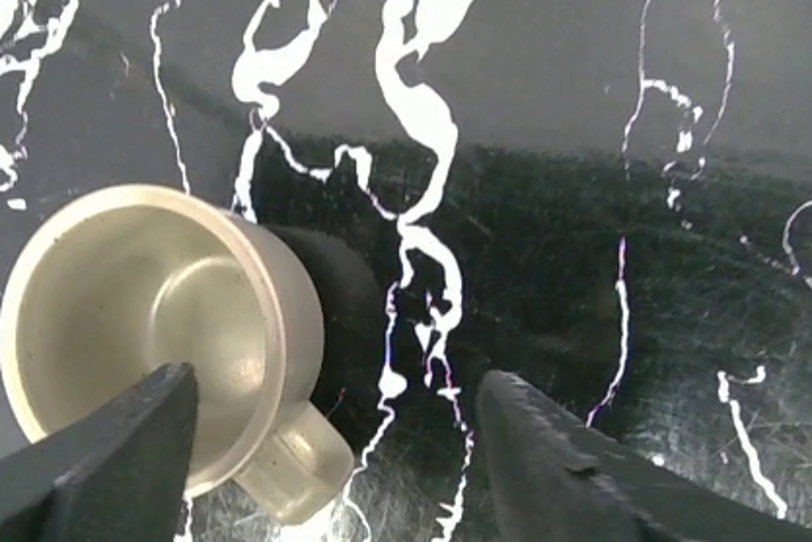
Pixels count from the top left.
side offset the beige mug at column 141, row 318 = 52 mm left
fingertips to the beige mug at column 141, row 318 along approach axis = 42 mm
